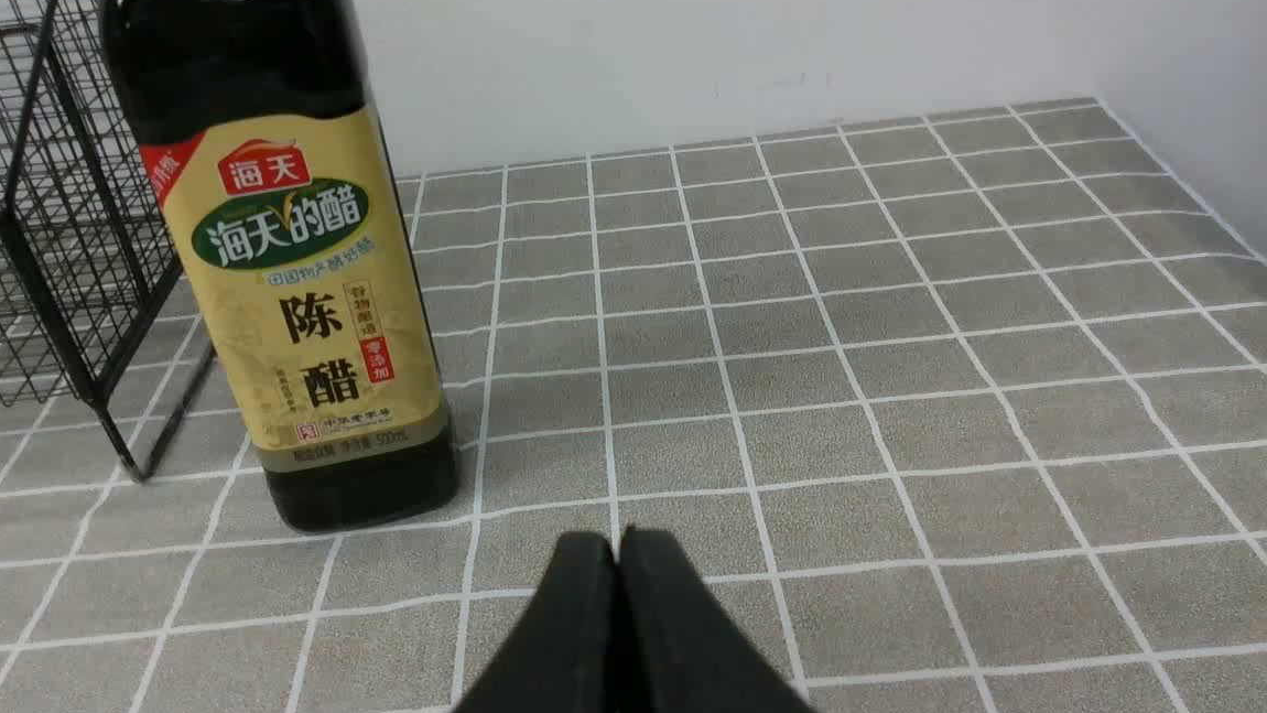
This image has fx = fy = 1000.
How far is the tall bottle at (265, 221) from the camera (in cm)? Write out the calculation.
Real size ≈ 6.5 cm
Edges: (175, 243), (393, 191)
Apparent size = √((393 − 175)² + (243 − 191)²) = 224 px
Distance = focal length × real size ÷ apparent size = 1000 × 6.5 ÷ 224 = 29.0 cm
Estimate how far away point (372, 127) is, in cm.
29.8
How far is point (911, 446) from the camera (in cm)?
36.2
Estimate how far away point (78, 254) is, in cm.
54.0
